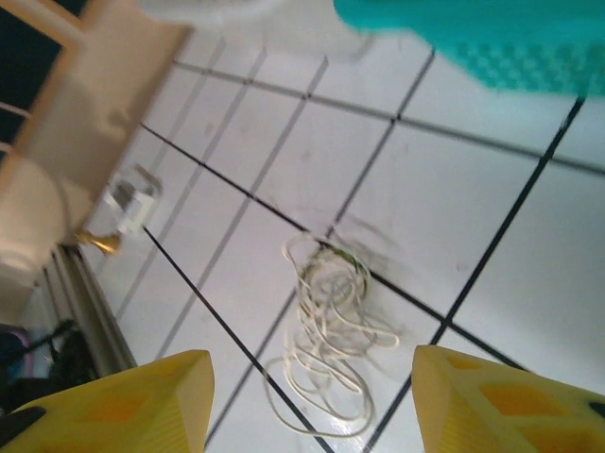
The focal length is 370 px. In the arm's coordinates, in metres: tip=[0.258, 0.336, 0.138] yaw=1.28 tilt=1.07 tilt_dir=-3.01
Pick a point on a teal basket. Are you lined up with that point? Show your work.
Teal basket: pixel (541, 38)
Where the gripper would land if lowered vertically: (463, 389)
Error right in the image ~ 0.071 m
Error up in the image ~ 0.088 m
Image right, in the arm's axes = (cos(yaw), sin(yaw)) = (cos(1.28), sin(1.28)) = (0.287, 0.958)
Image up, in the arm's axes = (-sin(yaw), cos(yaw)) = (-0.958, 0.287)
Move = error right * image right + error up * image up = 0.071 * (0.287, 0.958) + 0.088 * (-0.958, 0.287) = (-0.064, 0.093) m
Goal = tip + move = (0.258, 0.336) + (-0.064, 0.093) = (0.194, 0.429) m
Distance to move = sqrt((-0.064)**2 + 0.093**2) = 0.113 m
Lined up (within 0.02 m)? 0.113 >= 0.02, so no
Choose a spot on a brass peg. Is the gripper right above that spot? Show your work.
Brass peg: pixel (108, 244)
Where the gripper would land if lowered vertically: (463, 389)
Error right in the image ~ -0.384 m
Error up in the image ~ 0.181 m
Image right, in the arm's axes = (cos(yaw), sin(yaw)) = (cos(1.28), sin(1.28)) = (0.287, 0.958)
Image up, in the arm's axes = (-sin(yaw), cos(yaw)) = (-0.958, 0.287)
Move = error right * image right + error up * image up = -0.384 * (0.287, 0.958) + 0.181 * (-0.958, 0.287) = (-0.284, -0.316) m
Goal = tip + move = (0.258, 0.336) + (-0.284, -0.316) = (-0.026, 0.020) m
Distance to move = sqrt((-0.284)**2 + (-0.316)**2) = 0.425 m
Lined up (within 0.02 m)? 0.425 >= 0.02, so no
